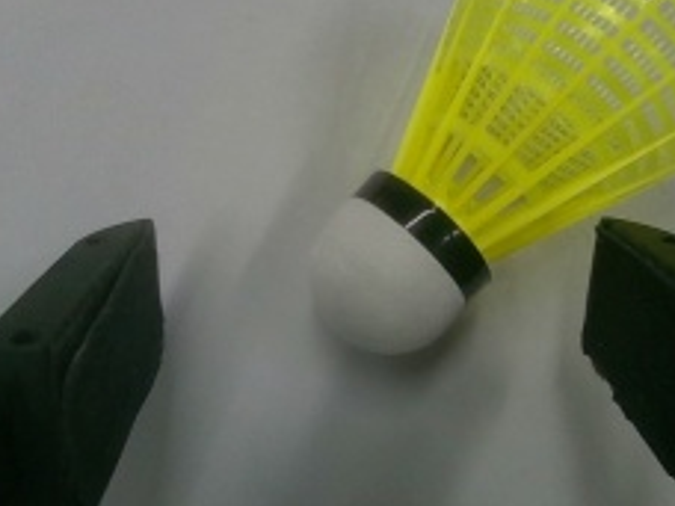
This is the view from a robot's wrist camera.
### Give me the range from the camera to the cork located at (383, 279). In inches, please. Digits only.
3.9

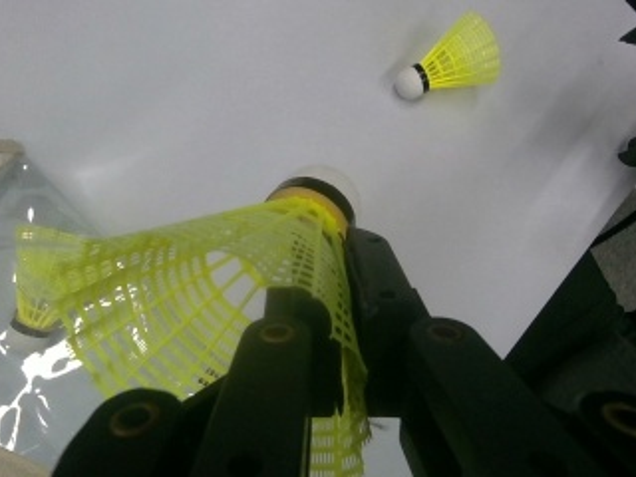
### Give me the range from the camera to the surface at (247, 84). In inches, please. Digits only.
14.1

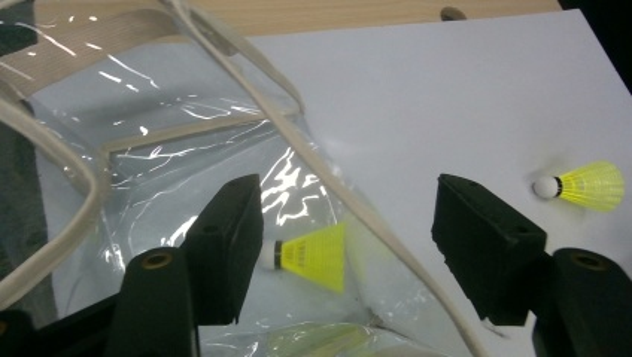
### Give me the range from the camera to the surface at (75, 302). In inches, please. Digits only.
10.4

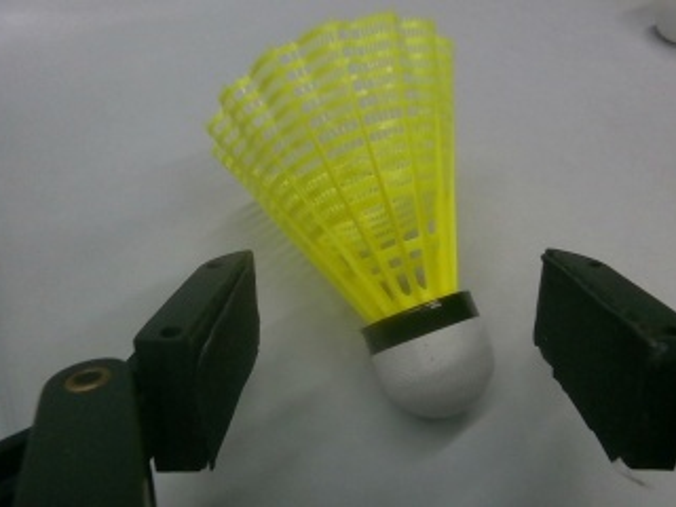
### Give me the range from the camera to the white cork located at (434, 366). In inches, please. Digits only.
3.7

